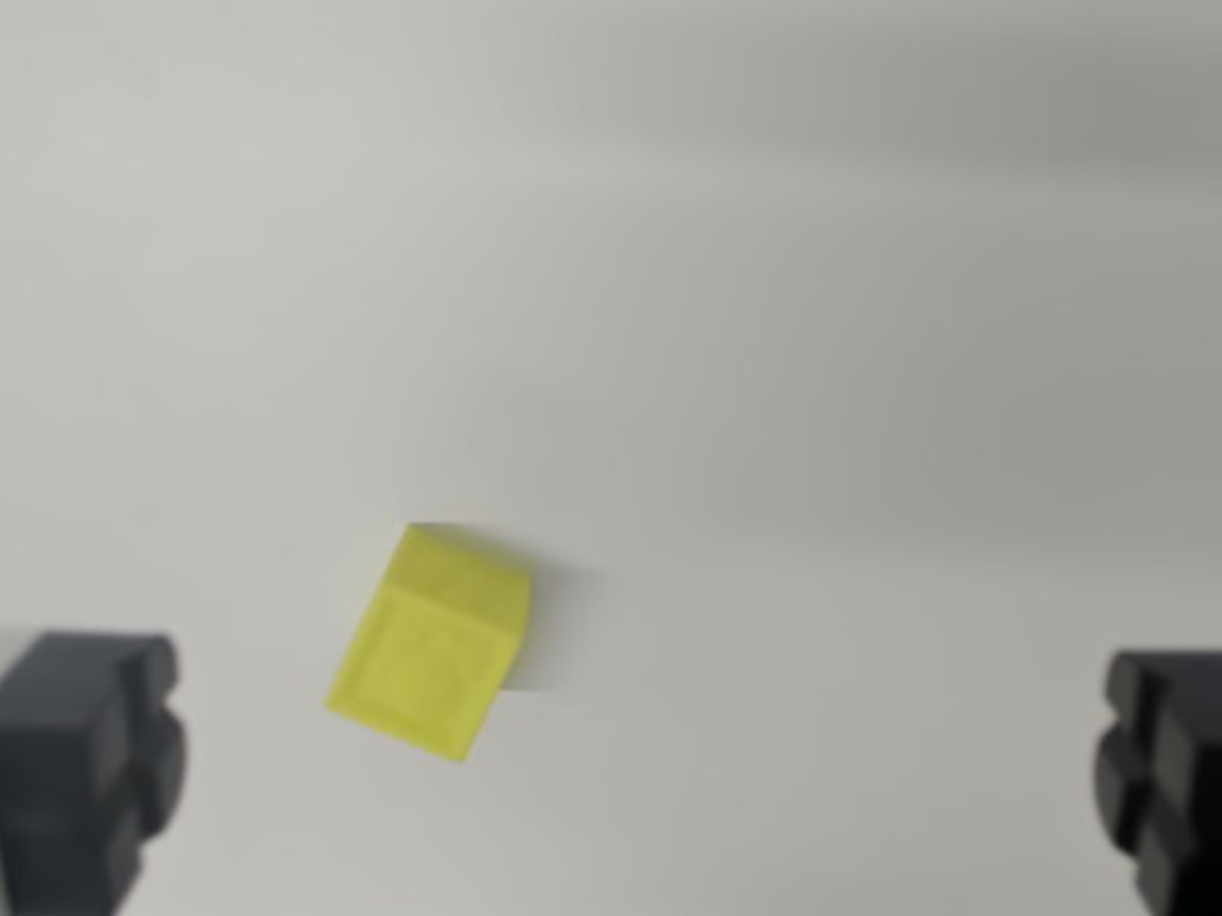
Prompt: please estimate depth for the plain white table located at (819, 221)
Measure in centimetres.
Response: 43.7 centimetres

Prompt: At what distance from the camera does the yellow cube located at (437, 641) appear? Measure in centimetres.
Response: 41.8 centimetres

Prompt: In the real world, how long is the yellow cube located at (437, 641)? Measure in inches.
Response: 3.1 inches

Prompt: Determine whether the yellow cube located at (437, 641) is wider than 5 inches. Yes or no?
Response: no

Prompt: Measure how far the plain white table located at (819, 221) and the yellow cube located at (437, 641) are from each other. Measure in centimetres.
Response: 20.7 centimetres

